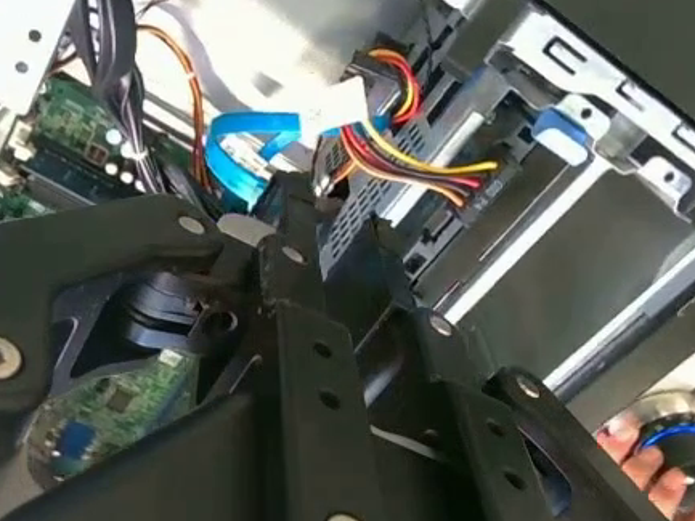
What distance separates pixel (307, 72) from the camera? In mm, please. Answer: 334mm or so.
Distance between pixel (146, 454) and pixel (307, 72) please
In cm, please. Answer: 29.2cm or so.
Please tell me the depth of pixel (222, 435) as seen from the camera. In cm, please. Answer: 7.6cm, roughly.
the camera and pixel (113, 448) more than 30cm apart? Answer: Yes
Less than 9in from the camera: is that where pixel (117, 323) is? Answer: Yes
